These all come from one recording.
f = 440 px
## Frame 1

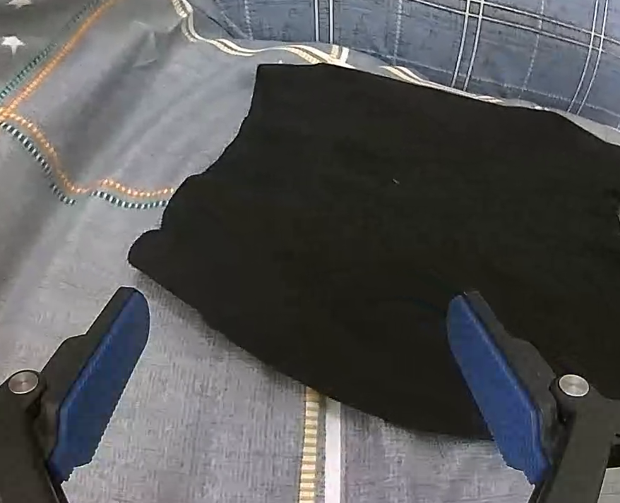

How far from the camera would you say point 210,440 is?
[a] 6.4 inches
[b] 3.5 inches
a
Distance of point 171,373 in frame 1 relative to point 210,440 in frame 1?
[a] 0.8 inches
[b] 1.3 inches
b
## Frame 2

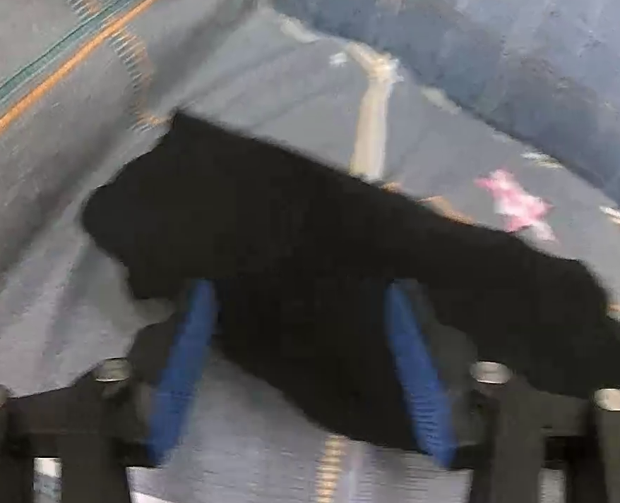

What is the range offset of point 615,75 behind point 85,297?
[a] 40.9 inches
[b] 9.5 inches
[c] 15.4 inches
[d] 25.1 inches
b
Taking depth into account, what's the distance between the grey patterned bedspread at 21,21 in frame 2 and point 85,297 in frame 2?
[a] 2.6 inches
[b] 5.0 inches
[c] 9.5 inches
b
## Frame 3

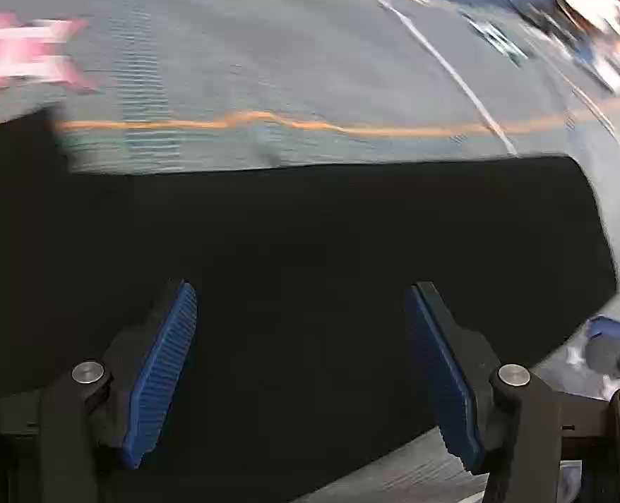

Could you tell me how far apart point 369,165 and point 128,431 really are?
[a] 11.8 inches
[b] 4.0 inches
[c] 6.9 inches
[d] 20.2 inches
c
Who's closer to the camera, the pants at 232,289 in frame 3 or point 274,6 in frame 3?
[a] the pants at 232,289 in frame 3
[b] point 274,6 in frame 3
a
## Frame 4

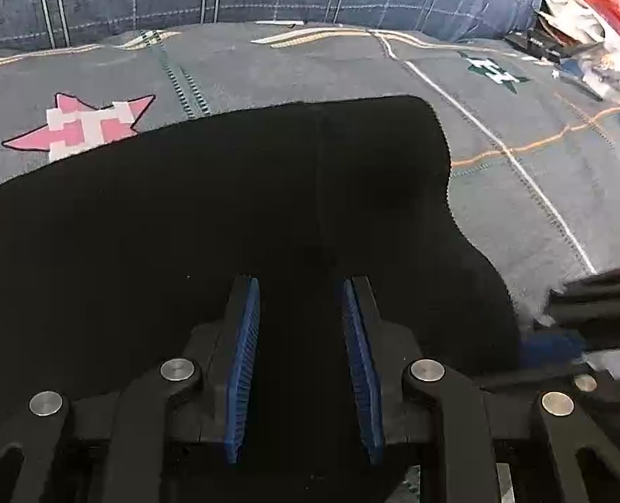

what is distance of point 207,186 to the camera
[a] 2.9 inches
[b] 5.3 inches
b
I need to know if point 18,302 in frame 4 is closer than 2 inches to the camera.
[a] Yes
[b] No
b
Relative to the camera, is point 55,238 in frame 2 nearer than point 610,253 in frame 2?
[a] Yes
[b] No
a
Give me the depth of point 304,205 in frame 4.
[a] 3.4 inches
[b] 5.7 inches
b
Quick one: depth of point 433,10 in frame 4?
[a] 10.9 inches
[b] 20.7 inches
b
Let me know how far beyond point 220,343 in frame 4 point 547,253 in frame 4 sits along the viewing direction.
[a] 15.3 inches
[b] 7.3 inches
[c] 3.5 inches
b
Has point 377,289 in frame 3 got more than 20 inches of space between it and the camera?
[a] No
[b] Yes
a
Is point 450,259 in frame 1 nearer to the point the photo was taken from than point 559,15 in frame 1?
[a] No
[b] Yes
b
